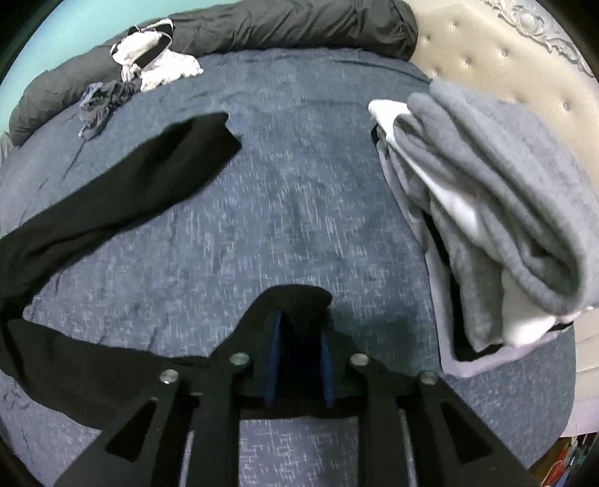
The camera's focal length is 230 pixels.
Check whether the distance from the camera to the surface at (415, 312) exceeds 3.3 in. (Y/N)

Y.

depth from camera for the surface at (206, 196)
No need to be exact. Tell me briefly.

10 in.

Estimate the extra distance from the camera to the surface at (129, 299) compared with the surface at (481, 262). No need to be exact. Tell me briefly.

The surface at (129, 299) is farther by 3 in.

